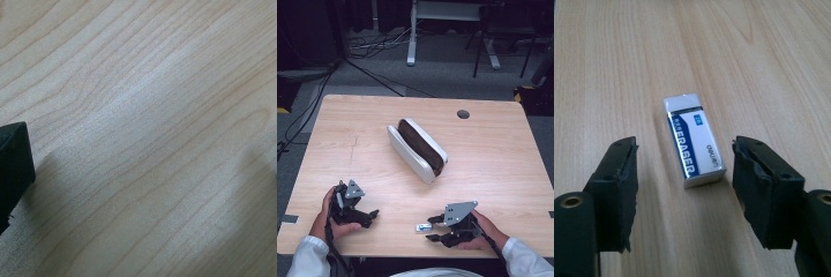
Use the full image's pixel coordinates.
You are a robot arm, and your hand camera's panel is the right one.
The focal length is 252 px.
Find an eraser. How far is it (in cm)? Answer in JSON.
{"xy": [694, 141], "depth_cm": 10.6}
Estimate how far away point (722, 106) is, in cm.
13.1
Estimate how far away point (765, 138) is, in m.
0.121
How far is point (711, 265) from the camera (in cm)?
9.2
